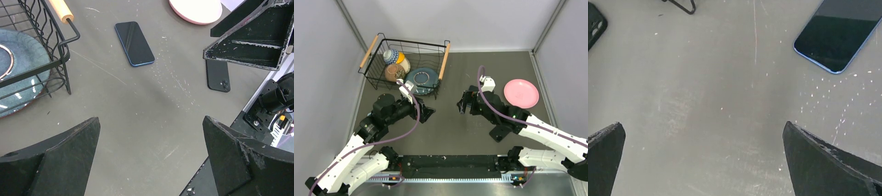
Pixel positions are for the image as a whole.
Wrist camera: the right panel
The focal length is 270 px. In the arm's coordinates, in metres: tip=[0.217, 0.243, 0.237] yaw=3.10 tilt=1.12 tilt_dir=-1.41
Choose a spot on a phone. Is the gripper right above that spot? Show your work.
Phone: at (852, 13)
Going straight down, the gripper lands at: (771, 140)
Error right in the picture: about 0.110 m
Error up in the picture: about 0.154 m
Picture right, in the arm's axes = (cos(yaw), sin(yaw)) = (cos(3.10), sin(3.10)) = (-0.999, 0.042)
Picture up, in the arm's axes = (-sin(yaw), cos(yaw)) = (-0.042, -0.999)
Move = error right * picture right + error up * picture up = 0.110 * (-0.999, 0.042) + 0.154 * (-0.042, -0.999) = (-0.116, -0.149) m
New position = tip + move = (0.217, 0.243) + (-0.116, -0.149) = (0.101, 0.094) m
Distance to move = sqrt((-0.116)^2 + (-0.149)^2) = 0.189 m
Lined up (within 0.02 m)? 0.189 >= 0.02, so no
